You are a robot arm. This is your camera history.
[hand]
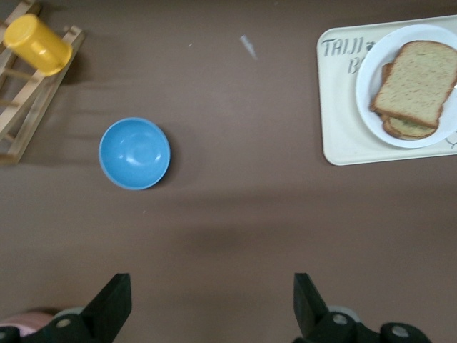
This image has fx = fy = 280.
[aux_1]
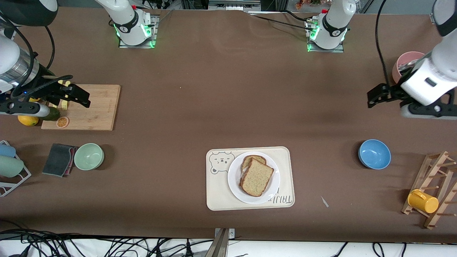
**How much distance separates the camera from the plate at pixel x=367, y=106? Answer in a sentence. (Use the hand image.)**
The camera is 55.2 cm from the plate at pixel x=367, y=106.

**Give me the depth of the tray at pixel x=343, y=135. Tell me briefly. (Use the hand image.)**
Approximately 56.0 cm.

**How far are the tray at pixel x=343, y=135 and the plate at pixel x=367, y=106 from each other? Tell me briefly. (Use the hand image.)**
approx 7.4 cm

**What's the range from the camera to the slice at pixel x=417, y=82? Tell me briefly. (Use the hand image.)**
49.4 cm from the camera.

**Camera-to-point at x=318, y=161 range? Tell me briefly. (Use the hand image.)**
Looks like 56.7 cm.

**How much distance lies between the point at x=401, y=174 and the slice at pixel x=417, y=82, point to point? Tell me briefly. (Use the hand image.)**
Somewhere around 18.1 cm.

